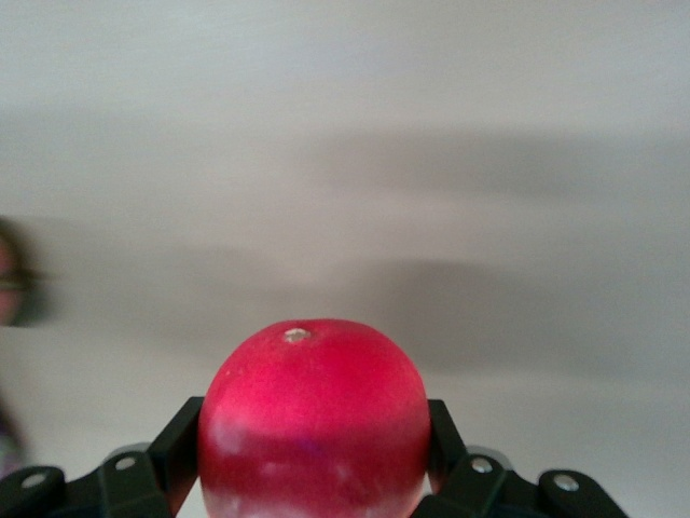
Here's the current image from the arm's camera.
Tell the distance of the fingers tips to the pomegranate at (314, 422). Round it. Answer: My estimate: 5 centimeters.
